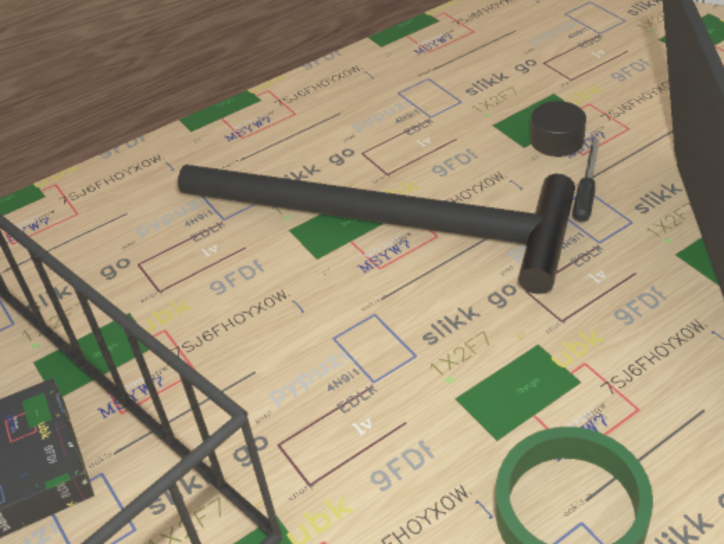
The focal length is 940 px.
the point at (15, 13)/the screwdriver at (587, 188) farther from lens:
The point at (15, 13)
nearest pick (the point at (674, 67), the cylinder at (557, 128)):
The point at (674, 67)
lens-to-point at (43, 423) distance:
62 cm
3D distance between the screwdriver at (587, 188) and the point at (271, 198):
26 cm
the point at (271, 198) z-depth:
77 cm
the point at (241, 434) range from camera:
63 cm
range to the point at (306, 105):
89 cm
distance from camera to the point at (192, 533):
50 cm
